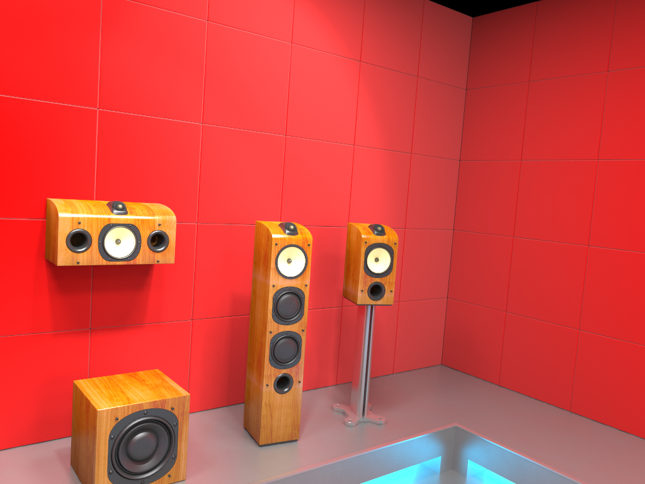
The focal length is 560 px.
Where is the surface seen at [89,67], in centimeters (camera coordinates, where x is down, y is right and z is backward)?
(-76, -102, -245)

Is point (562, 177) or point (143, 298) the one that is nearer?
point (143, 298)

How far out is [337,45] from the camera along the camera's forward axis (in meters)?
3.24

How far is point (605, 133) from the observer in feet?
10.5

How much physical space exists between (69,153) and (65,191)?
17cm

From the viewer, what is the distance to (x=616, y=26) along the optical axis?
3138mm

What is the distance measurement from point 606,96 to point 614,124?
0.17 meters

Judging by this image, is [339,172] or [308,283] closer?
[308,283]

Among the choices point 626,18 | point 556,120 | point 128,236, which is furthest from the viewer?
point 556,120

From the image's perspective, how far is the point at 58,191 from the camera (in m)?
2.43

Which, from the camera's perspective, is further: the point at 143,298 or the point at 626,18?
the point at 626,18

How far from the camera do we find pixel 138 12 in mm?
2545

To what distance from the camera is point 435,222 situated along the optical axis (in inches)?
155

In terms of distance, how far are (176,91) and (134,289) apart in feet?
3.19

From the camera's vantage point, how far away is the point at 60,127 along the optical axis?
240 cm

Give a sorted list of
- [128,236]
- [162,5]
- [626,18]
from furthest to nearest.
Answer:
[626,18]
[162,5]
[128,236]

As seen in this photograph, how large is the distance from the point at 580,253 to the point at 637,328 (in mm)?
517

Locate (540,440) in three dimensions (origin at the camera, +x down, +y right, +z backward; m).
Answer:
(1.03, 1.13, -2.91)

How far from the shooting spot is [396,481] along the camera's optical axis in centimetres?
288

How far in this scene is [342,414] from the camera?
3.06m

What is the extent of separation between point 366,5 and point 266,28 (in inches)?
29.0

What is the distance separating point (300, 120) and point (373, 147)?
58 cm

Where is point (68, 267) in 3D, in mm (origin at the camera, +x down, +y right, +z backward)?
(113, -1130, -2485)
